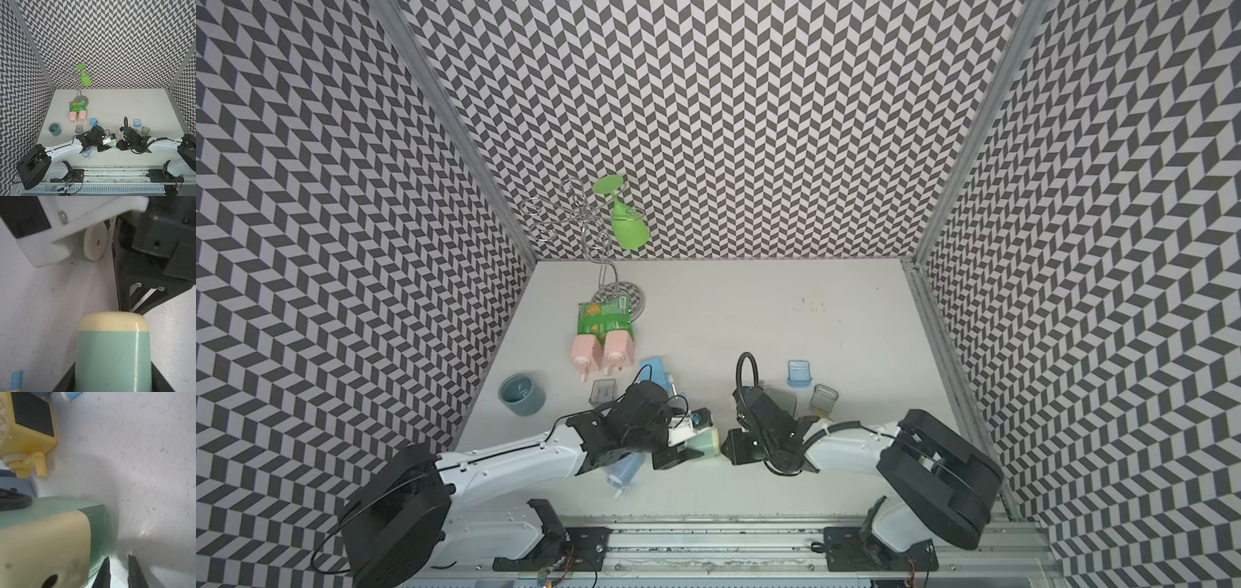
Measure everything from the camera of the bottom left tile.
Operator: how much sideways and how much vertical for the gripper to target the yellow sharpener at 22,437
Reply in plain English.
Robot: Move the gripper 10.0 cm left and 8.6 cm up.
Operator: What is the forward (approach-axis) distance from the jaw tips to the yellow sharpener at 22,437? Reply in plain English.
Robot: 7.1 cm ahead.
